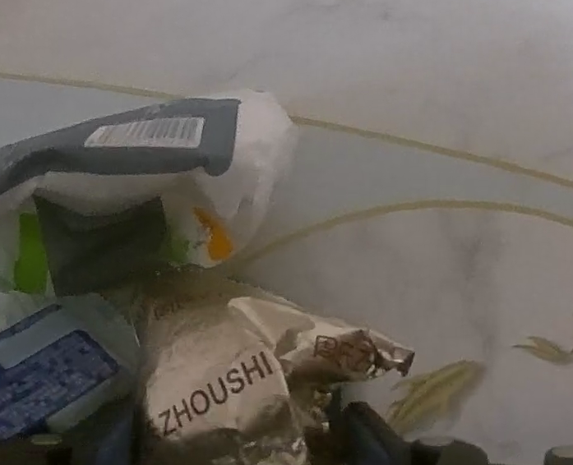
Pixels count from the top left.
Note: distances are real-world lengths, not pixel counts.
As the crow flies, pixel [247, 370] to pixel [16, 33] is 12.0 inches.
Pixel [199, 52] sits 11.9 inches from the camera.
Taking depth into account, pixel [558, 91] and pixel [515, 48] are 1.4 inches apart.
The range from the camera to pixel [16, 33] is 13.4 inches.
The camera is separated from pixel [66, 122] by 11.0 inches.
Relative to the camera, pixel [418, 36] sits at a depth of 11.8 inches.
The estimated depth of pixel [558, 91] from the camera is 10.5 inches.
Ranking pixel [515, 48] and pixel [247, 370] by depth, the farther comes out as pixel [515, 48].
